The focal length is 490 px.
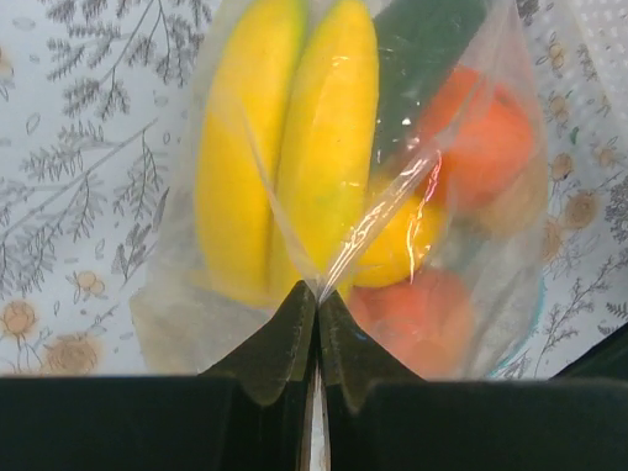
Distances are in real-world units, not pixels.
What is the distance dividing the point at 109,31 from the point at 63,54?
0.03 m

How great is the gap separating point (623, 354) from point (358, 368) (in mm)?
414

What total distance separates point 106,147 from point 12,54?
6.5 centimetres

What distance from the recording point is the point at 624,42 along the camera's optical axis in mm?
309

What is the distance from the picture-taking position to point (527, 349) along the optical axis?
37.8cm

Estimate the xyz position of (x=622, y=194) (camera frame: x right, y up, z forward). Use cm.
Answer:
(23.7, 3.2, 36.5)

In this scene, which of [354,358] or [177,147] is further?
[177,147]

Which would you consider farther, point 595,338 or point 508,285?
point 595,338

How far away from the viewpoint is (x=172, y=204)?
28.8 centimetres

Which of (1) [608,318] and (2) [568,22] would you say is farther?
(1) [608,318]

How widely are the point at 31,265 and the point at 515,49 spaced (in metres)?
0.33

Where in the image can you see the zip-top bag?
(491,83)

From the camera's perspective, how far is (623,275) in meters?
0.38

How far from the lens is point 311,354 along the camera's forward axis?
0.293 feet

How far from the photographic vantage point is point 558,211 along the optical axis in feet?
1.16

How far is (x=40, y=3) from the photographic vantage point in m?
0.25

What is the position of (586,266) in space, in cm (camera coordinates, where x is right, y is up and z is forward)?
(21.3, -2.5, 37.3)

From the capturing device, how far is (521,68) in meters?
0.32
